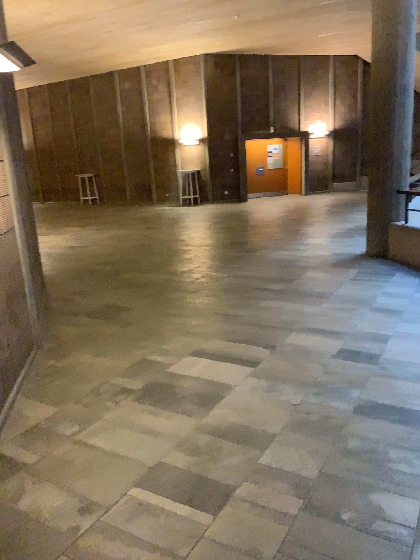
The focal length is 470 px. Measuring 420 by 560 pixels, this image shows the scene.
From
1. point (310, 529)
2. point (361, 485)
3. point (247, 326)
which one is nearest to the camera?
point (310, 529)

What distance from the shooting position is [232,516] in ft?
6.53

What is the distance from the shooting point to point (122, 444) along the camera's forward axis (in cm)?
256

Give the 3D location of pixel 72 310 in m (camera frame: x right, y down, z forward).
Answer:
(-1.44, 0.39, 4.89)

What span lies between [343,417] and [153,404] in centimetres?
116

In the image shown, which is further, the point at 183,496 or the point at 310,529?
the point at 183,496

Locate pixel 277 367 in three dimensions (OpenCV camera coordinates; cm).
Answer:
(50, 68, 338)

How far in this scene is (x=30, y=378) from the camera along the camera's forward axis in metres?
3.41

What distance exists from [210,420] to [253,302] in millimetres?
2276

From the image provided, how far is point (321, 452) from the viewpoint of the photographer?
7.80ft

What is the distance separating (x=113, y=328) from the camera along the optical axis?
4.37 metres

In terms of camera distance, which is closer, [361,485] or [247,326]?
[361,485]

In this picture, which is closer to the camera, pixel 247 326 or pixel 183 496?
pixel 183 496

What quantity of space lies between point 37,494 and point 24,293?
1.72 metres

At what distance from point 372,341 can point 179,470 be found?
2.08 meters

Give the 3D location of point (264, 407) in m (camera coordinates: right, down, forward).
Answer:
(0.34, 0.82, 2.86)

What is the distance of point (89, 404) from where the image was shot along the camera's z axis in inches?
118

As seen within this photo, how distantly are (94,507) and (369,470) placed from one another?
130 centimetres

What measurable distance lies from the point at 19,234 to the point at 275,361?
2.17 metres

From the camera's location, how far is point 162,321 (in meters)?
4.50

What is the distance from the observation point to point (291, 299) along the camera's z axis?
4891 mm

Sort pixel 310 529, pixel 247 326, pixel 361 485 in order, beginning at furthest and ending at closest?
pixel 247 326
pixel 361 485
pixel 310 529

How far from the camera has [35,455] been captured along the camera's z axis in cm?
250
